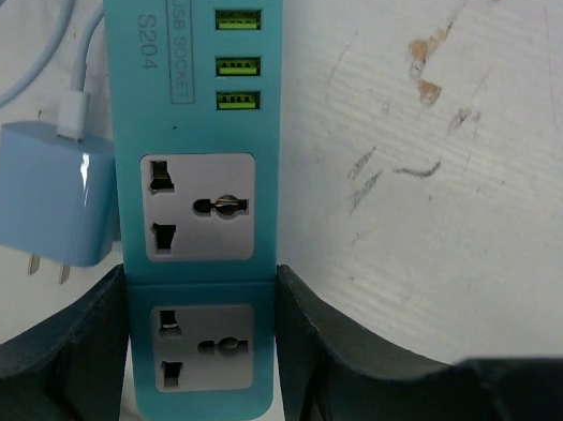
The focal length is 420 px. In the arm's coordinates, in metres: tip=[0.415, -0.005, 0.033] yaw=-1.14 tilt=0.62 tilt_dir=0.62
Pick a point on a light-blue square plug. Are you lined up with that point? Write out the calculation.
Light-blue square plug: pixel (52, 193)
Where the gripper would land if lowered vertically: (206, 270)
Gap right in the picture ≈ -0.052 m
Gap up in the picture ≈ 0.027 m
Picture right, in the arm's axes = (cos(yaw), sin(yaw)) = (cos(-1.14), sin(-1.14)) = (0.418, -0.909)
Picture up, in the arm's axes = (-sin(yaw), cos(yaw)) = (0.909, 0.418)
Move = gap right × picture right + gap up × picture up = -0.052 × (0.418, -0.909) + 0.027 × (0.909, 0.418) = (0.003, 0.059) m
Target = tip + move = (0.415, -0.005) + (0.003, 0.059) = (0.418, 0.054) m
Length of the move = √(0.003² + 0.059²) = 0.059 m
Lined up (within 0.02 m)? 0.059 ≥ 0.02, so no
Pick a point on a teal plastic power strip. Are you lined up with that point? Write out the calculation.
Teal plastic power strip: pixel (191, 102)
Where the gripper would land if lowered vertically: (206, 270)
Gap right in the picture ≈ -0.001 m
Gap up in the picture ≈ 0.058 m
Picture right, in the arm's axes = (cos(yaw), sin(yaw)) = (cos(-1.14), sin(-1.14)) = (0.418, -0.909)
Picture up, in the arm's axes = (-sin(yaw), cos(yaw)) = (0.909, 0.418)
Move = gap right × picture right + gap up × picture up = -0.001 × (0.418, -0.909) + 0.058 × (0.909, 0.418) = (0.052, 0.025) m
Target = tip + move = (0.415, -0.005) + (0.052, 0.025) = (0.467, 0.020) m
Length of the move = √(0.052² + 0.025²) = 0.058 m
Lined up (within 0.02 m)? 0.058 ≥ 0.02, so no
